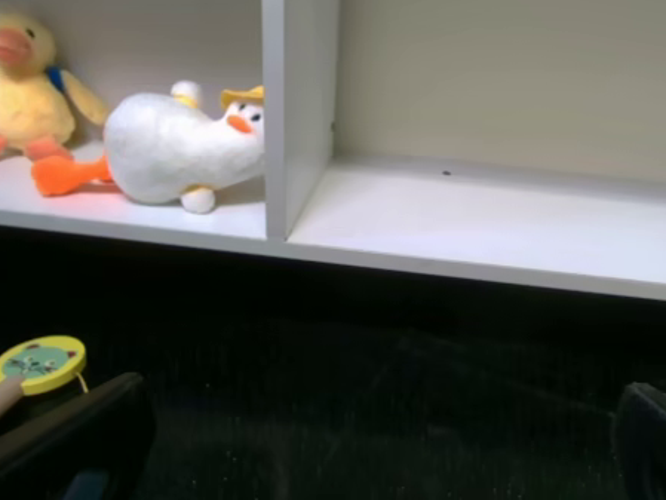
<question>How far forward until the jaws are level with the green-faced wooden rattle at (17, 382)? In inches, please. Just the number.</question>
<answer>4.2</answer>
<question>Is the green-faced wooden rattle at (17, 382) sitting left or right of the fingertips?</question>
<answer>left</answer>
